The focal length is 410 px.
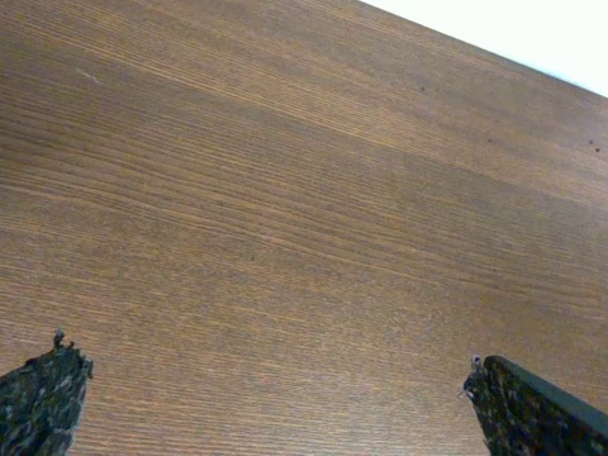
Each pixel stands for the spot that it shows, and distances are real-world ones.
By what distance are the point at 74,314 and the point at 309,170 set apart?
0.178 metres

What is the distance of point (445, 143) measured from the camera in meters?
0.356

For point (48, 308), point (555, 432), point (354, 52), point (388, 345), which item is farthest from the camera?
point (354, 52)

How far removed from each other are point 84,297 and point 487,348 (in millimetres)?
272

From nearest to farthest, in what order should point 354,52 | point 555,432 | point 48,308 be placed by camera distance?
point 555,432 → point 48,308 → point 354,52

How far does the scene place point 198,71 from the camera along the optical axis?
0.298 m

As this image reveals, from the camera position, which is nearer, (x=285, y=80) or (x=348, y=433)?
(x=348, y=433)

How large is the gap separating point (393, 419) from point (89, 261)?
21.0 centimetres

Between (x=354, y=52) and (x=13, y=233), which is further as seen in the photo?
(x=354, y=52)

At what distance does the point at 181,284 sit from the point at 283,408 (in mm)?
95

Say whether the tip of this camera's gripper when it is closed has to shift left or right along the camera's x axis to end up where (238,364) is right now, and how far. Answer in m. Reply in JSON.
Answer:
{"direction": "left", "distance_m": 0.034}

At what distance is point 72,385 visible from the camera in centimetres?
8.7

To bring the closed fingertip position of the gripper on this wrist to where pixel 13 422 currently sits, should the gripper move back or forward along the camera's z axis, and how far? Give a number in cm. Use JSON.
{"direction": "back", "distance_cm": 2.7}

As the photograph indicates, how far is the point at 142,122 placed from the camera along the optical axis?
0.888ft

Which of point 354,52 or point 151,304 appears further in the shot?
point 354,52

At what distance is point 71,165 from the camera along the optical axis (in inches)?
9.69

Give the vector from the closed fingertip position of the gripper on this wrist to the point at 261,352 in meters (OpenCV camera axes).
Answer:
(-0.021, 0.042, 0.153)

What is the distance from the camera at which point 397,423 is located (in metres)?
0.262

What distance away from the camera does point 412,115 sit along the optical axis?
0.354 meters

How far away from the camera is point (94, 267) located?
0.232 m

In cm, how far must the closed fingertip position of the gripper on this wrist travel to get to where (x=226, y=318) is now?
16.0

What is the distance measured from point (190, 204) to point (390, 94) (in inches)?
7.83

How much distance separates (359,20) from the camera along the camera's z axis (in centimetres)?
37.1

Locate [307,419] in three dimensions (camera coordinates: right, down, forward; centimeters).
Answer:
(0.2, 11.4, 24.4)

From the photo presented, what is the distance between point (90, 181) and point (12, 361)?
10.8 centimetres

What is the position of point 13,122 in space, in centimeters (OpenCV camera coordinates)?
(-17.8, -6.5, 24.3)

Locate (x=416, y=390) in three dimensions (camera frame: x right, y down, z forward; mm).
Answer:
(74, 108, 274)
